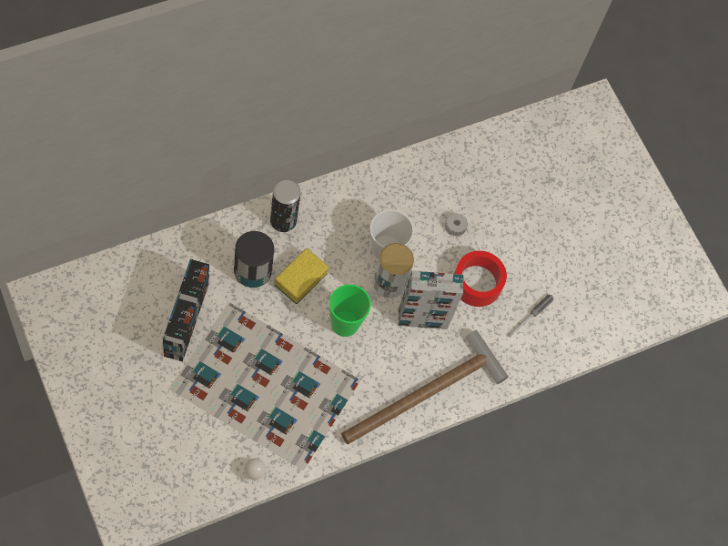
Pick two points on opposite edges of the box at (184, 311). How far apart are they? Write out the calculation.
Actual span ≈ 18.9 cm
Edge pixels: (170, 358), (201, 262)
Span in pixels = √((201 - 170)² + (358 - 262)²) = 101 px
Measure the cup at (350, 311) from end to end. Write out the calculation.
Actual span ≈ 9.6 cm
Edge pixels: (350, 285), (350, 335)
Span in pixels = 335 - 285 = 50 px
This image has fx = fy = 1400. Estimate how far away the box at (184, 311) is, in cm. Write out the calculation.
Depth = focal length × actual span / span in pixels = 1400 × 18.9 / 101 = 262.0 cm
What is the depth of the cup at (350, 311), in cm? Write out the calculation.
Depth = focal length × actual span / span in pixels = 1400 × 9.6 / 50 = 268.8 cm
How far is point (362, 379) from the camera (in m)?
2.67
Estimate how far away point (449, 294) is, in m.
2.56
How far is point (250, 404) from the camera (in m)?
2.62
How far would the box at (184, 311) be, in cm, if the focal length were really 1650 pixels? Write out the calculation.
Depth = focal length × actual span / span in pixels = 1650 × 18.9 / 101 = 308.8 cm
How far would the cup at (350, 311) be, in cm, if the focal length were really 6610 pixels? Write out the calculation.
Depth = focal length × actual span / span in pixels = 6610 × 9.6 / 50 = 1269.1 cm
